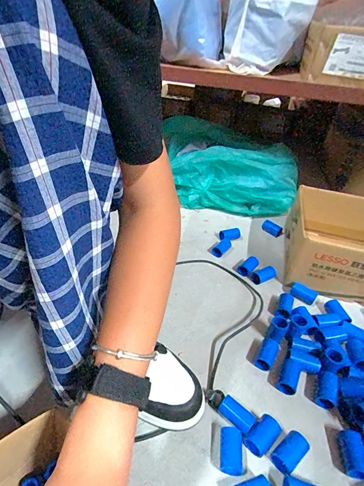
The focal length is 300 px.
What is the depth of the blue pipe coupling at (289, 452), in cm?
36.5
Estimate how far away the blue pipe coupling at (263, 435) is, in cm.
37.9
